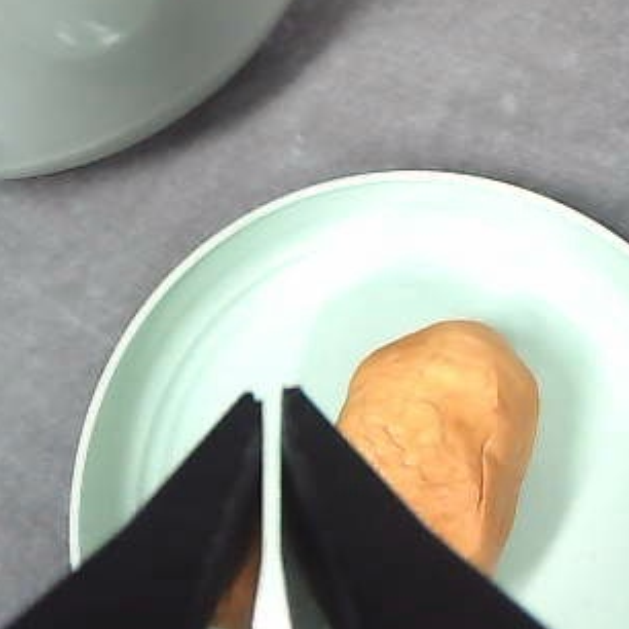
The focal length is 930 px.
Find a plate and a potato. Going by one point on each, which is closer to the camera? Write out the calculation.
Plate: pixel (621, 305), depth ≈ 28.5 cm
Potato: pixel (447, 428), depth ≈ 23.9 cm
Compare the depths: 23.9 < 28.5
Closer to the camera: potato
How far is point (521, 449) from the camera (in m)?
0.247
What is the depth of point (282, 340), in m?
0.315
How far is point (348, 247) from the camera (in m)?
0.317
